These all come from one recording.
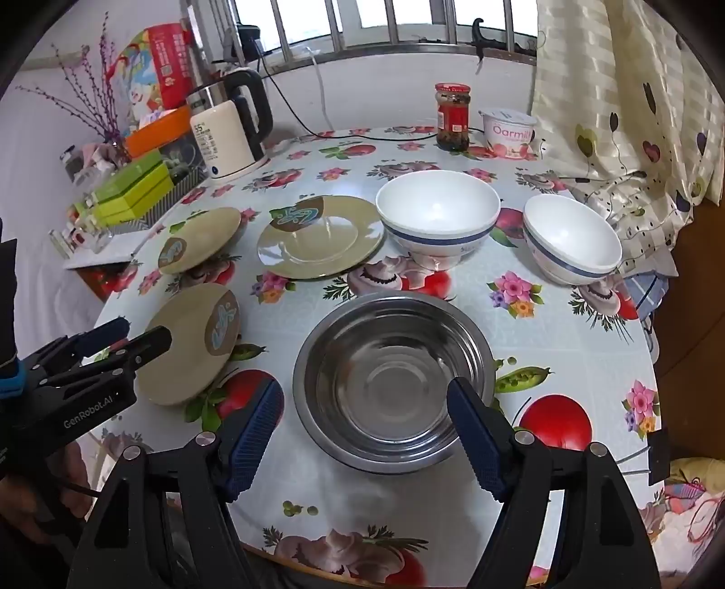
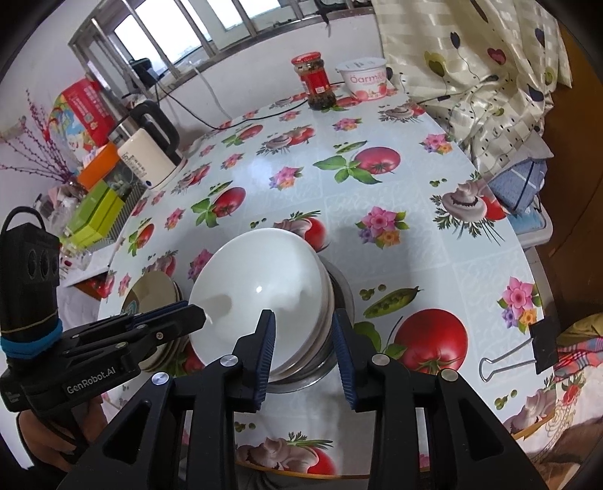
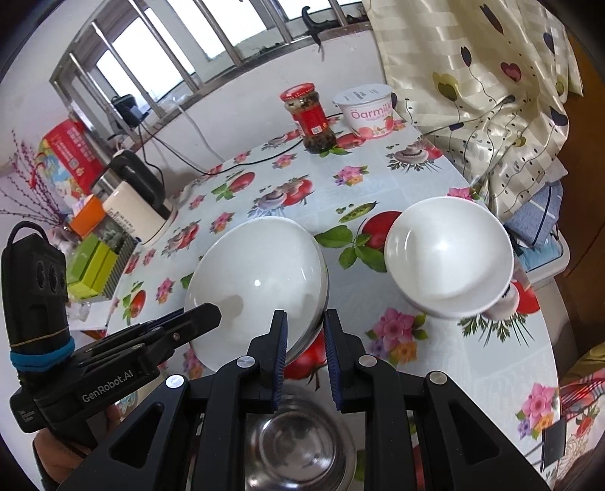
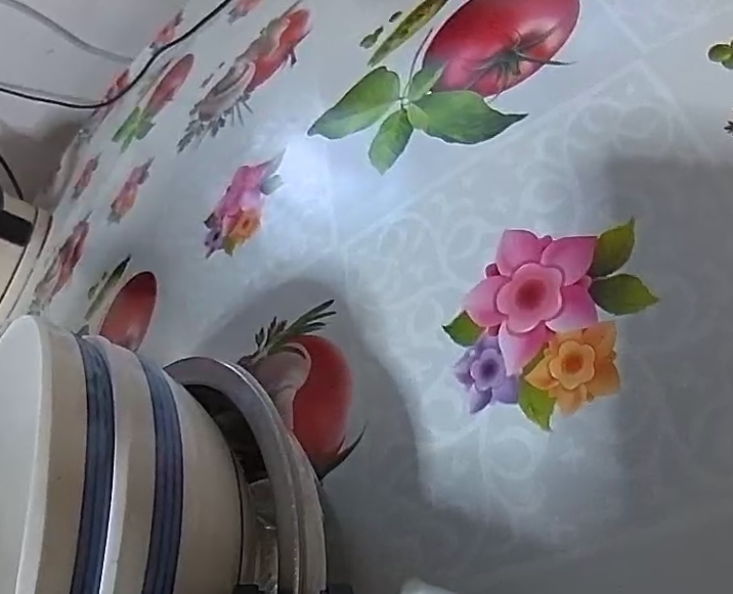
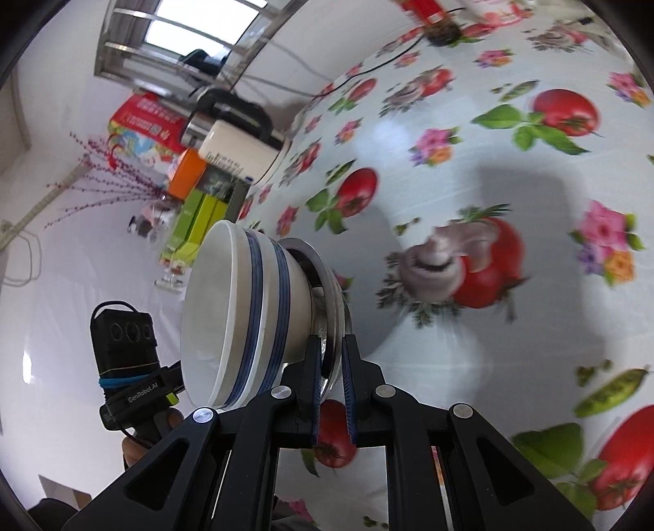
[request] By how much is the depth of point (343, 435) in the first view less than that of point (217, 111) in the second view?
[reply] 455 mm
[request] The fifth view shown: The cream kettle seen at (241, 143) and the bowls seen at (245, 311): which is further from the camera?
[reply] the cream kettle
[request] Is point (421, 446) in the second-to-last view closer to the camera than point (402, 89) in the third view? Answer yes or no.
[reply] yes
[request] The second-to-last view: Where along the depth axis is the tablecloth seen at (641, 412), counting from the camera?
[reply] about 127 mm
